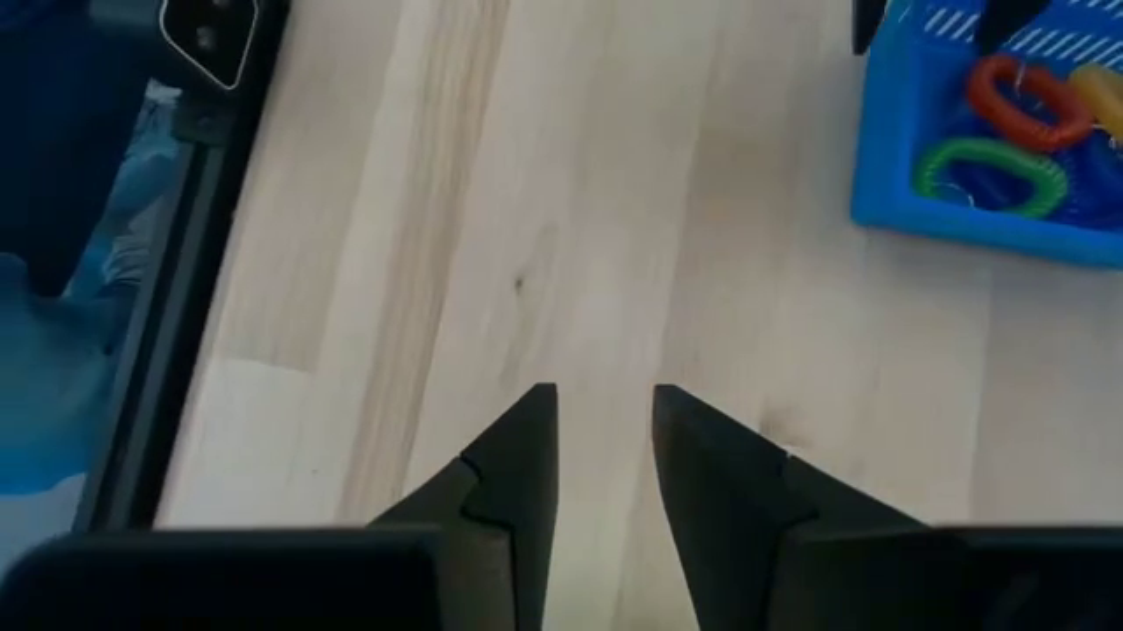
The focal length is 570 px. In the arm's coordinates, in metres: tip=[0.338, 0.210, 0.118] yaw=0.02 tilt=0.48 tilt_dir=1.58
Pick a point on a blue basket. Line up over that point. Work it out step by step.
Blue basket: pixel (1071, 32)
Where the gripper would land: (581, 396)
Offset right in the image: about 0.207 m
Offset up in the image: about 0.156 m
Image right, in the arm's axes = (cos(yaw), sin(yaw)) = (cos(0.02), sin(0.02)) = (1.000, 0.020)
Image up, in the arm's axes = (-sin(yaw), cos(yaw)) = (-0.020, 1.000)
Move = offset right * image right + offset up * image up = 0.207 * (1.000, 0.020) + 0.156 * (-0.020, 1.000) = (0.204, 0.160) m
Goal = tip + move = (0.338, 0.210) + (0.204, 0.160) = (0.542, 0.370) m
Length of the move = sqrt(0.204^2 + 0.160^2) = 0.259 m
Lined up to begin with (within 0.02 m)? 0.259 >= 0.02, so no
